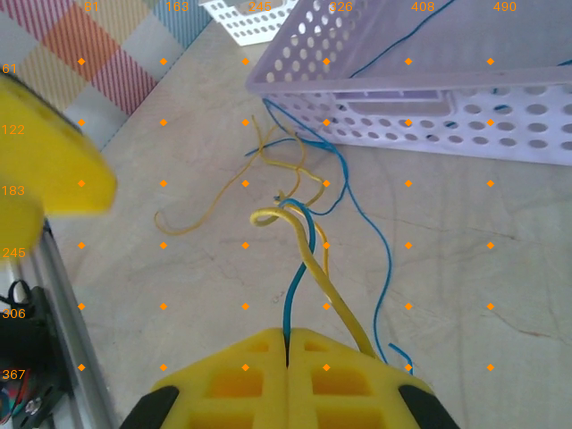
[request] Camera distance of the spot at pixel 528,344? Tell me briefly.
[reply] Roughly 17.3 centimetres from the viewpoint.
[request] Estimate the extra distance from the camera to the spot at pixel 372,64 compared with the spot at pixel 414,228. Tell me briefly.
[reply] 10.4 centimetres more distance.
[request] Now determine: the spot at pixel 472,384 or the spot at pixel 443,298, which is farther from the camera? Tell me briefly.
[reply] Looks like the spot at pixel 443,298.
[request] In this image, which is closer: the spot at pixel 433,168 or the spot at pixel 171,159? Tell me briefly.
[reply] The spot at pixel 433,168, by the look of it.
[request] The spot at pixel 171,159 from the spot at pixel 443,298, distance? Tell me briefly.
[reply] Straight line: 37.9 centimetres.
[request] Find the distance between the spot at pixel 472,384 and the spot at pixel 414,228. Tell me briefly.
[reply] approx 9.8 centimetres
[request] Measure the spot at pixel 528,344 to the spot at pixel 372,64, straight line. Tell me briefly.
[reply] Around 27.1 centimetres, point to point.
